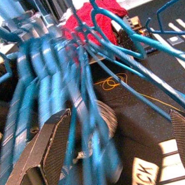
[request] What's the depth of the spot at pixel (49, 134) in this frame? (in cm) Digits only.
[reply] 8.6
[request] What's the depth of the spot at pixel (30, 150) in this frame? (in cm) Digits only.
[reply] 7.9
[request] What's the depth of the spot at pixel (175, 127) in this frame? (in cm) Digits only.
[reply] 10.1
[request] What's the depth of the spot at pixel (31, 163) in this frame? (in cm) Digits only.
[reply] 7.2
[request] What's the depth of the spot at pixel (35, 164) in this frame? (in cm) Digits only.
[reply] 7.1
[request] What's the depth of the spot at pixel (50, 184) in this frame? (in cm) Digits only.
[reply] 7.3
